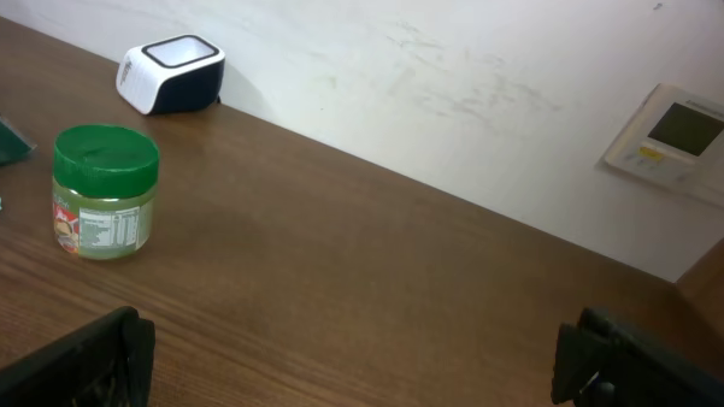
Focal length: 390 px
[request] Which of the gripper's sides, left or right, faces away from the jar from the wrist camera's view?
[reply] right
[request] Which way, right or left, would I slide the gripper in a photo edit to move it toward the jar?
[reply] left
